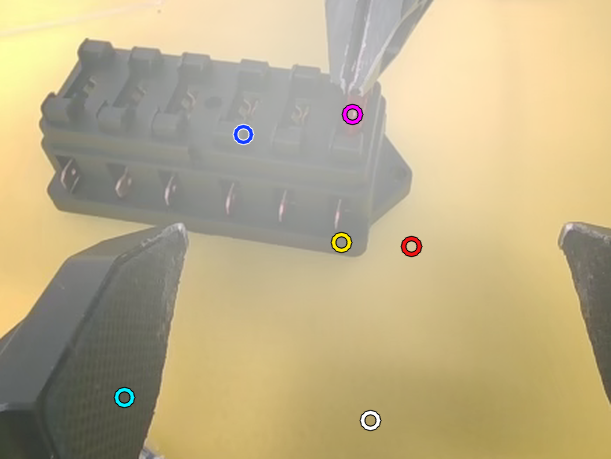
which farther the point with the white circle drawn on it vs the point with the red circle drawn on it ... the point with the red circle drawn on it
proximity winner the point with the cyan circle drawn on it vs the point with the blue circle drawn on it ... the point with the cyan circle drawn on it
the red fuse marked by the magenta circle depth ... 5 in
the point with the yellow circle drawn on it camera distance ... 6 in
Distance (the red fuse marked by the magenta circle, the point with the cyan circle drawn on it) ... 3 in
